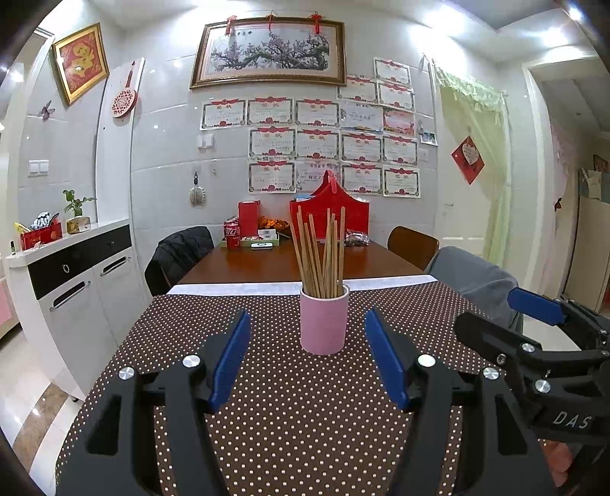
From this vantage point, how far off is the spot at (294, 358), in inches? 14 inches
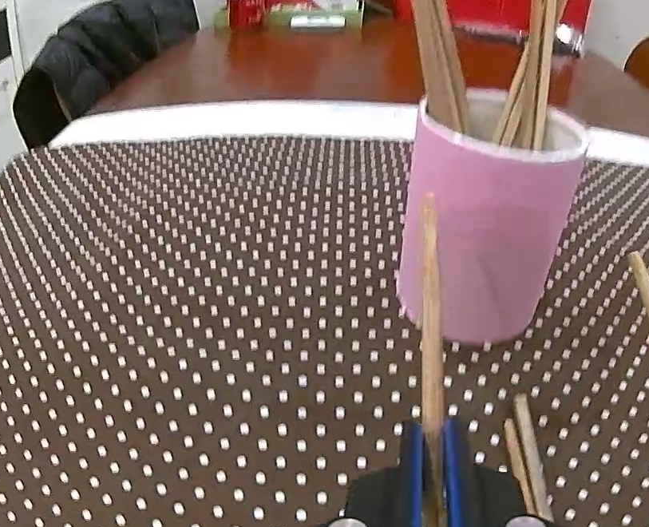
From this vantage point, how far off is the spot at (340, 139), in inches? 17 inches
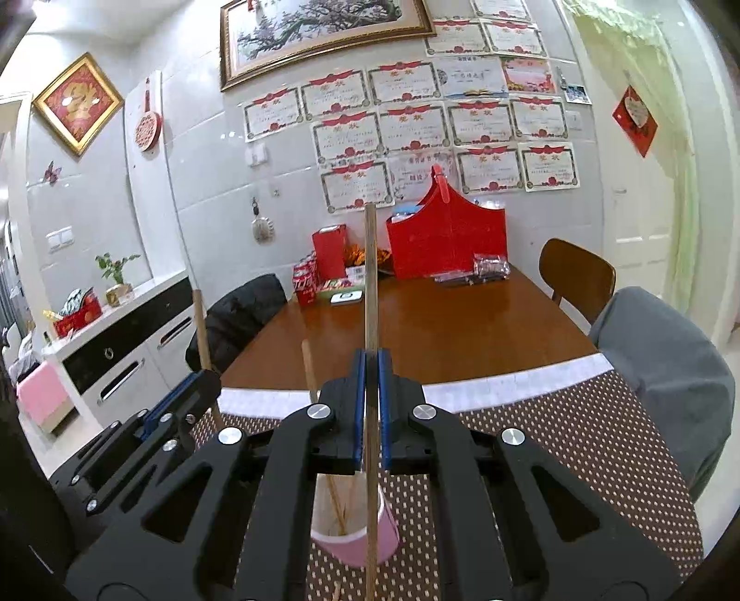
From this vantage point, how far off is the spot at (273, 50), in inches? 34 inches
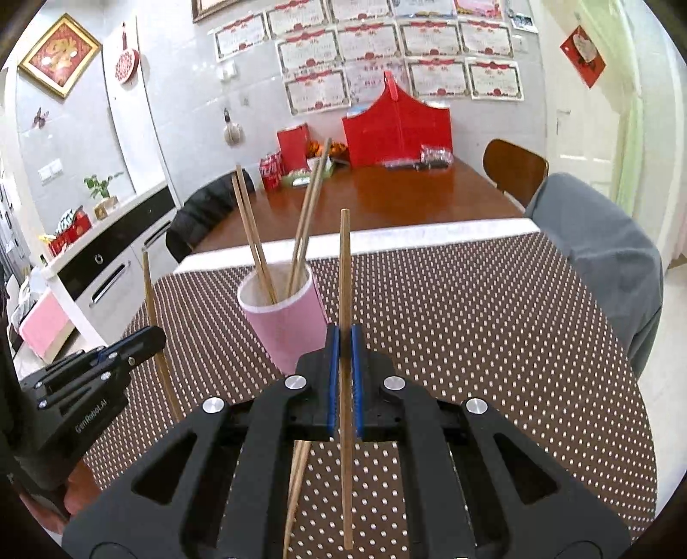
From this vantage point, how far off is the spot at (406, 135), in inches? 35 inches
